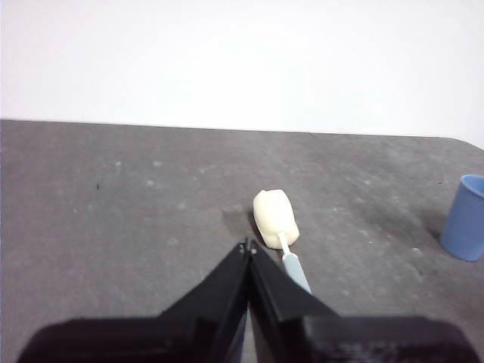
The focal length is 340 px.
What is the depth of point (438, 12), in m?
0.843
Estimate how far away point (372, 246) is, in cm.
50.2
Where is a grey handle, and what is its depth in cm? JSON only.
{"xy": [291, 262], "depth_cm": 40.6}
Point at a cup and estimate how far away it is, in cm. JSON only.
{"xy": [463, 234], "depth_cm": 49.3}
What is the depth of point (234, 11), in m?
0.702
